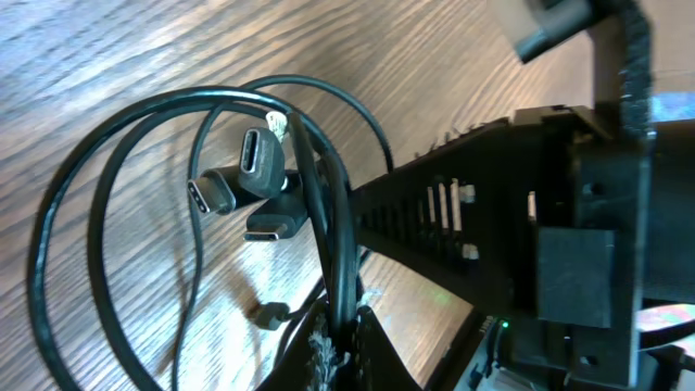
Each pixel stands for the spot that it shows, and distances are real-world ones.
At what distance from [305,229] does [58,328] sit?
0.428ft

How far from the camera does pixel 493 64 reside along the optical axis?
0.344 meters

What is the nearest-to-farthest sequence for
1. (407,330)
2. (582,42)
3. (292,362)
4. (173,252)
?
(292,362)
(173,252)
(407,330)
(582,42)

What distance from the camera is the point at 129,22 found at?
0.499ft

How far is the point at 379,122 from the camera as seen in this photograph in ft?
0.844

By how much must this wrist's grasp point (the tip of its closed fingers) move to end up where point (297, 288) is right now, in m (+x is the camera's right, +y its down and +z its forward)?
(-0.033, 0.027, 0.136)

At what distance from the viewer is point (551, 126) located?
0.105m

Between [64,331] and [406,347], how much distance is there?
25.6 cm

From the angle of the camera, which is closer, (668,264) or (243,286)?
(668,264)

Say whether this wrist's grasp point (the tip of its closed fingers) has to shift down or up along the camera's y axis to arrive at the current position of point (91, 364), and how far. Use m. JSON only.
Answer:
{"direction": "down", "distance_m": 0.044}

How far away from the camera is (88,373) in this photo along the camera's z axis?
16.2 cm

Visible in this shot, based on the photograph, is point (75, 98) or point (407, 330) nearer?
point (75, 98)

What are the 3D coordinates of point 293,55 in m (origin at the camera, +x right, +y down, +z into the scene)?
(-0.032, -0.082, 0.205)

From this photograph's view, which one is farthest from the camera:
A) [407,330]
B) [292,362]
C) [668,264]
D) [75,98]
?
[407,330]

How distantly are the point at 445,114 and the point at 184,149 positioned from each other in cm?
21.8

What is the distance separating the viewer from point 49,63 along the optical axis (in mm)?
137

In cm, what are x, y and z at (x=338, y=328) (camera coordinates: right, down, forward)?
(-0.2, 3.0, 8.0)

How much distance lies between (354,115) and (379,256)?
0.111m

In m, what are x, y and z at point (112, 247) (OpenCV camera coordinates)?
(-0.109, 0.023, 0.161)

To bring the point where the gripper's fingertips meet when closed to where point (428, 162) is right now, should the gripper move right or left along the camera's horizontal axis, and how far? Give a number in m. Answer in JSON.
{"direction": "right", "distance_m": 0.029}

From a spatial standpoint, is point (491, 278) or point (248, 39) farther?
point (248, 39)

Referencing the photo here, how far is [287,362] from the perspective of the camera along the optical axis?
6.3cm

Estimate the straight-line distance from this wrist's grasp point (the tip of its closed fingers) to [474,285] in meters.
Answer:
0.052

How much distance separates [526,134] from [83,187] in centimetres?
17.4

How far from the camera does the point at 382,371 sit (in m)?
0.060

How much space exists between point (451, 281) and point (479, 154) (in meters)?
0.048

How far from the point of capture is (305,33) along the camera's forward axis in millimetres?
208
